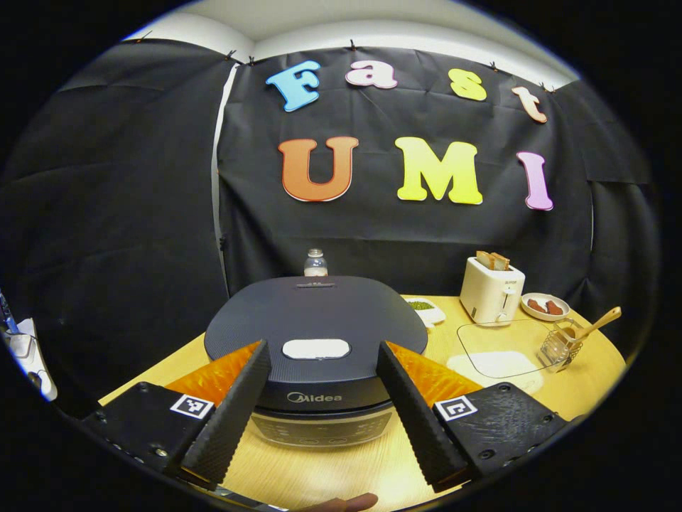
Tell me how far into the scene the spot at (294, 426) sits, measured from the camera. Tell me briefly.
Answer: Estimated at 0.13 m.
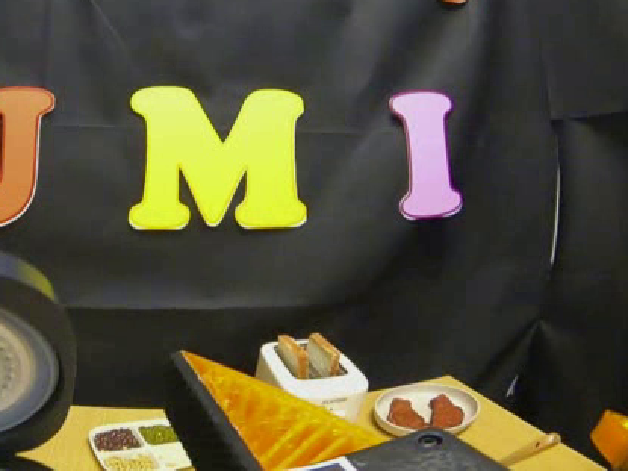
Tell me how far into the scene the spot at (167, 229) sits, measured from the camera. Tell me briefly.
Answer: Estimated at 0.81 m.
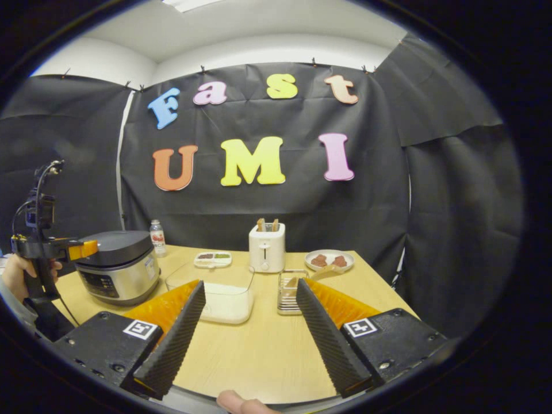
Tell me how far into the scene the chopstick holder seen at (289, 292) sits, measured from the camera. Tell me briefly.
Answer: Estimated at 0.37 m.
